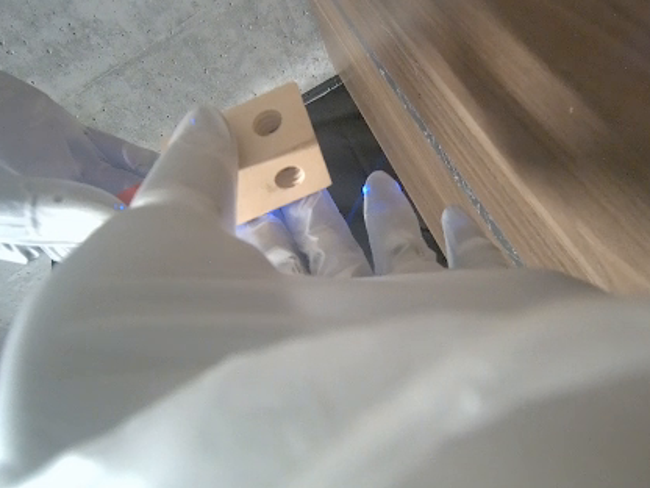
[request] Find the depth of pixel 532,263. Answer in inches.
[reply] 9 in
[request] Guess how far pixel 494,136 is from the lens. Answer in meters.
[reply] 0.21 m
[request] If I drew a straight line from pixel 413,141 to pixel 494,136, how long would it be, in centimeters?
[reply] 20 cm
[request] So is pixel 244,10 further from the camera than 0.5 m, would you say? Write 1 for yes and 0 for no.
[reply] 1
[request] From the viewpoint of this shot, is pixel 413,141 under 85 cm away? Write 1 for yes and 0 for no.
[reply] 1
